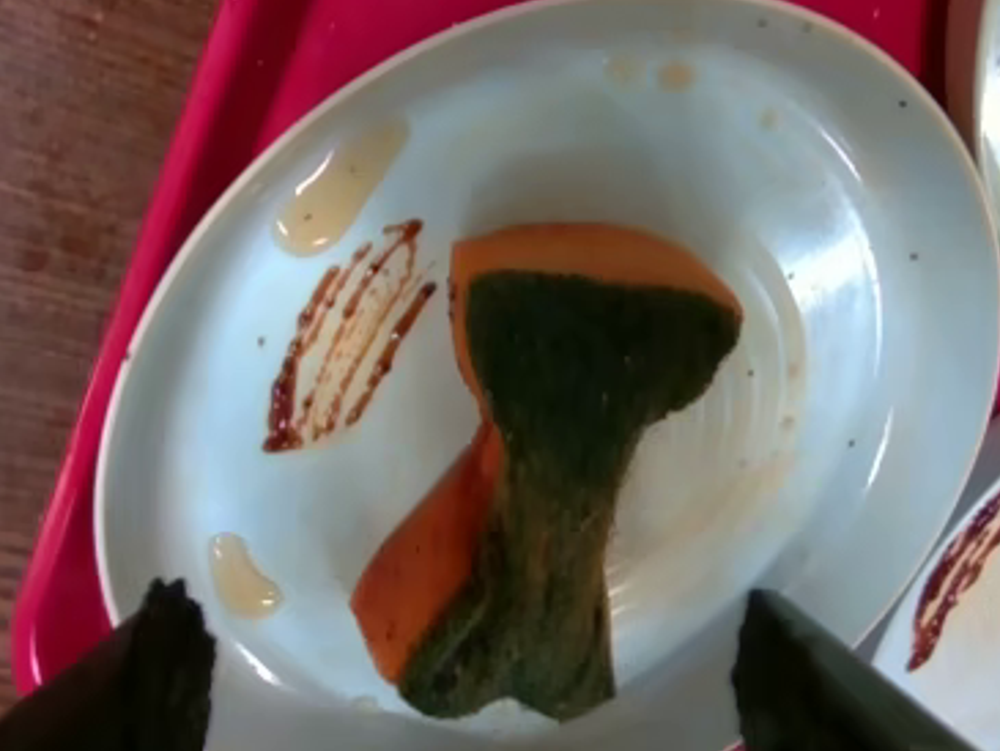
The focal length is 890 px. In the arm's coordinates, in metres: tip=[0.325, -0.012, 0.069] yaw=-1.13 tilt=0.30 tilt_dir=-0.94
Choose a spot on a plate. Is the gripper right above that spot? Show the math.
Plate: pixel (675, 108)
Where the gripper would land: (343, 344)
Offset right in the picture ≈ 0.063 m
Offset up in the picture ≈ 0.042 m
Picture right, in the arm's axes = (cos(yaw), sin(yaw)) = (cos(-1.13), sin(-1.13)) = (0.427, -0.904)
Picture up, in the arm's axes = (-sin(yaw), cos(yaw)) = (0.904, 0.427)
Move = offset right · picture right + offset up · picture up = 0.063 · (0.427, -0.904) + 0.042 · (0.904, 0.427) = (0.065, -0.039) m
Goal = tip + move = (0.325, -0.012) + (0.065, -0.039) = (0.390, -0.051) m
Distance to move = √(0.065² + (-0.039)²) = 0.076 m
Lined up (within 0.02 m)? 0.076 ≥ 0.02, so no
